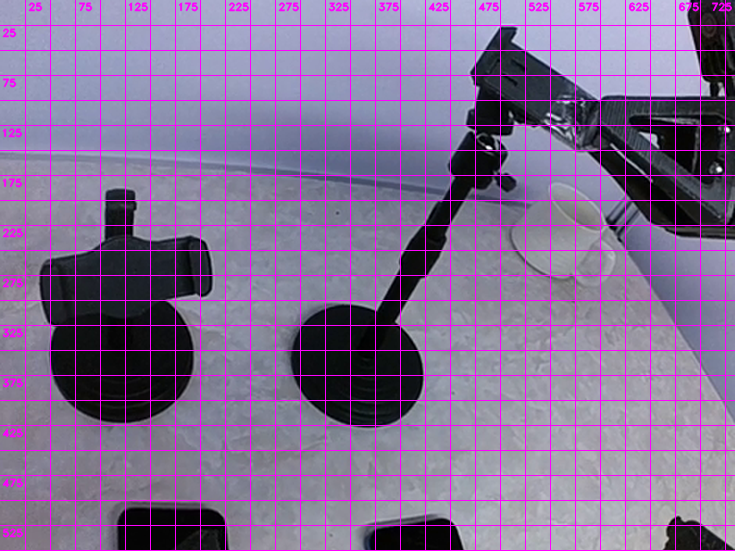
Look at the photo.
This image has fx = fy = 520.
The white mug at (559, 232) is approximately thirteen centimetres in width.
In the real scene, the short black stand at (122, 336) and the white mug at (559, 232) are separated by forty-eight centimetres, point to point.
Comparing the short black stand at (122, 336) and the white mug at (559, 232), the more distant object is the white mug.
